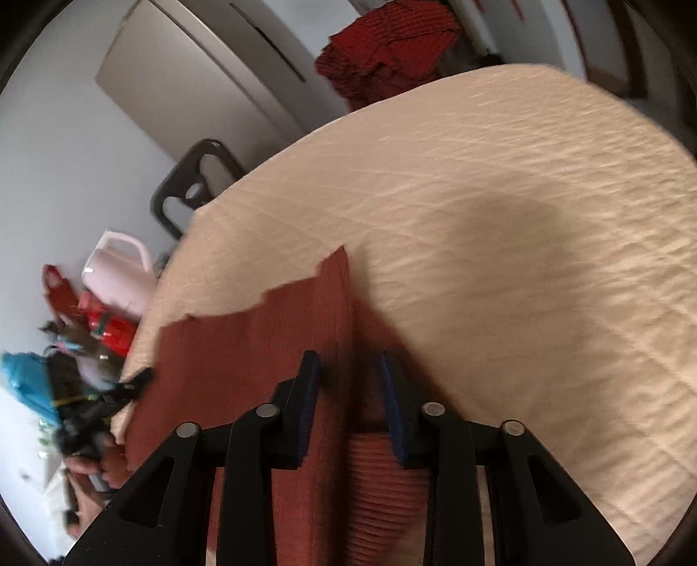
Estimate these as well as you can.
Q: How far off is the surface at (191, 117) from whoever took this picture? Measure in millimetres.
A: 824 mm
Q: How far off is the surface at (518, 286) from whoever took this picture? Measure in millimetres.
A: 110 mm
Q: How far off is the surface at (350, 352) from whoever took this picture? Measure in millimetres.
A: 131 mm
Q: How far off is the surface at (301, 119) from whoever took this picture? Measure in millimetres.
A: 928 mm
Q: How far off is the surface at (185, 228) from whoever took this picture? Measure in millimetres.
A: 873 mm
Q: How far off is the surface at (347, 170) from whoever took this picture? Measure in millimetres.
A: 277 mm
